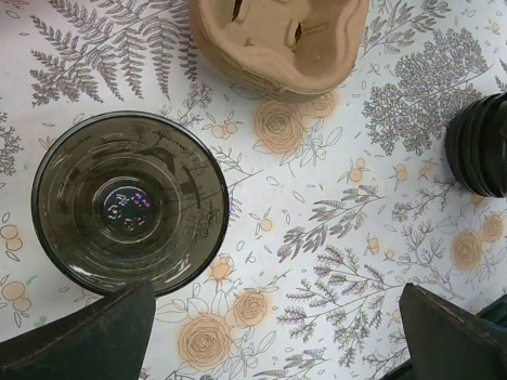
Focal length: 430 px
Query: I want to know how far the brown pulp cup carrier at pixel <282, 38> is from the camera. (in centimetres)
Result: 29.1 cm
